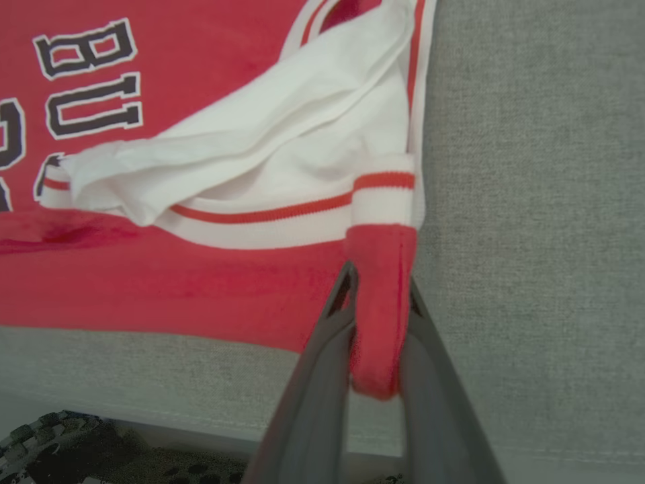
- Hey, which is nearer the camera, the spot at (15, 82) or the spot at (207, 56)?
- the spot at (207, 56)
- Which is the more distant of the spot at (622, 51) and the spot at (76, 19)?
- the spot at (76, 19)
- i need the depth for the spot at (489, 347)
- 122 mm
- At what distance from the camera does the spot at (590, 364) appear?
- 112 mm
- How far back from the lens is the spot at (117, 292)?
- 165 mm
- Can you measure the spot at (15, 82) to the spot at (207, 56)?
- 119 mm
